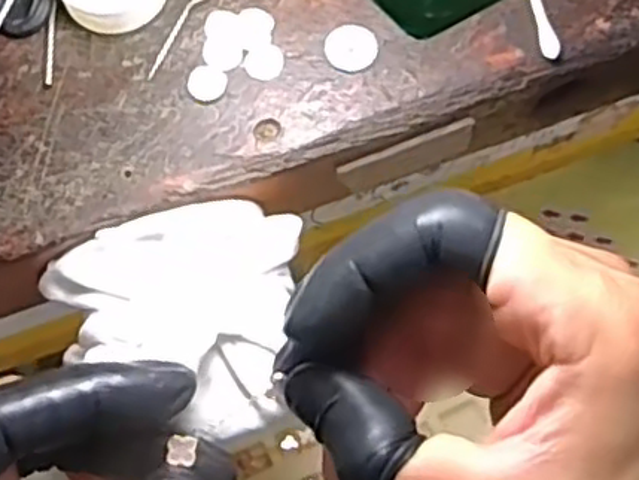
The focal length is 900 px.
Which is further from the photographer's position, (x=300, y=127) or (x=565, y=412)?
(x=300, y=127)

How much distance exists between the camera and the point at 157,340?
0.24 meters

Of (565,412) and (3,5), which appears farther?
(3,5)

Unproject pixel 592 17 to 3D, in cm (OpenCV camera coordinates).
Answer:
(8.1, -6.6, 26.9)

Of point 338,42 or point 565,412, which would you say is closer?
point 565,412

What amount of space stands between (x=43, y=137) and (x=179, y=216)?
45 millimetres

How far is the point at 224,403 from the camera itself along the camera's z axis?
0.25 meters

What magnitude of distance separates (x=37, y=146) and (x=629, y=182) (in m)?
0.32

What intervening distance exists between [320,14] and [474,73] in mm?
49

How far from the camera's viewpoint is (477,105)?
266 mm

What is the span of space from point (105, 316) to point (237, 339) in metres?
0.04

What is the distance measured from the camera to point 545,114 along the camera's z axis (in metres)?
0.29

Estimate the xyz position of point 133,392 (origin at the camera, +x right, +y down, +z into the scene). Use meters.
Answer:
(-0.045, 0.037, 0.218)

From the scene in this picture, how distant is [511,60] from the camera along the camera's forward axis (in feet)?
0.87

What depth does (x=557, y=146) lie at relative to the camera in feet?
1.23

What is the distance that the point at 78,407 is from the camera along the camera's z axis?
8.35 inches

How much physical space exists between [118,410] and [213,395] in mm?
38

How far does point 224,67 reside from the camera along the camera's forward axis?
0.857ft

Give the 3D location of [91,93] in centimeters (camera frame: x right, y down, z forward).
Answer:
(-6.6, -4.3, 26.2)

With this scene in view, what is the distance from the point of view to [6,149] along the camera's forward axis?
255 mm

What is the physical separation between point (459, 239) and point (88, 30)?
0.438 feet
